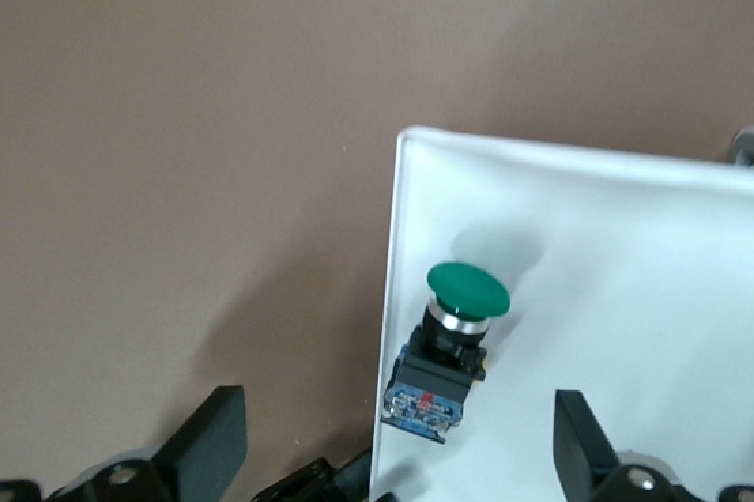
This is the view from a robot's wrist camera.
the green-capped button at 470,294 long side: 3.8 cm
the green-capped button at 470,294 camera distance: 23.4 cm
